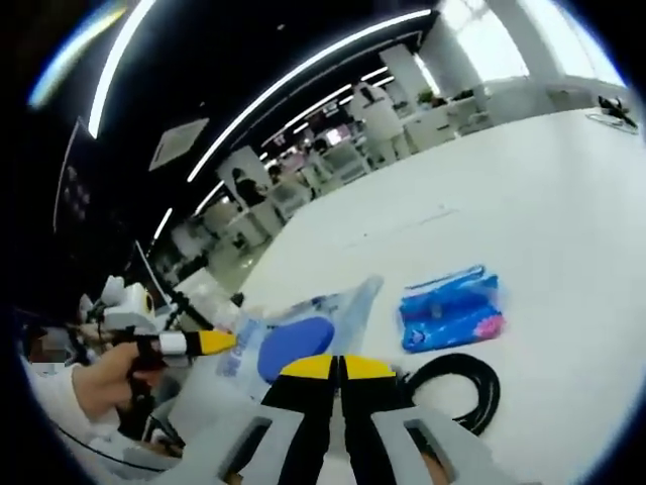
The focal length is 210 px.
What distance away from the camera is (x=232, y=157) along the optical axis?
4755mm

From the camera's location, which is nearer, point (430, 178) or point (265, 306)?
point (265, 306)

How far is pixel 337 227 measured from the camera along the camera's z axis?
67.8cm

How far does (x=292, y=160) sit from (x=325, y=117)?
3.264 ft

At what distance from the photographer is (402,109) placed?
4.365m

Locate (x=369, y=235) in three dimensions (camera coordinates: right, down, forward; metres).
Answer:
(0.090, -0.041, 0.520)

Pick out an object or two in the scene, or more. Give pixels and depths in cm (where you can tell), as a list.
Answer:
- blue wipes pack [450, 309]: 22.7 cm
- coiled black cable [456, 388]

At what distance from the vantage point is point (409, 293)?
310 mm

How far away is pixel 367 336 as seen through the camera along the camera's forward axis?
289 millimetres

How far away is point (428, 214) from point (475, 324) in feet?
1.006

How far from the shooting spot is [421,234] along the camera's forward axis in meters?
0.404

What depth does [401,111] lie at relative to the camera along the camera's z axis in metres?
4.369

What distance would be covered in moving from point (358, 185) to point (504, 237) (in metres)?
0.754

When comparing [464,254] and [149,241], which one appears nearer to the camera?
[464,254]

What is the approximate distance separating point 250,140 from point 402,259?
19.735ft

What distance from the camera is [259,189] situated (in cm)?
333.2

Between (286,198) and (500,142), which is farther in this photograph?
(286,198)

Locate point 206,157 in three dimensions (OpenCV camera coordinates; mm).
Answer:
(-2814, -2119, 3790)
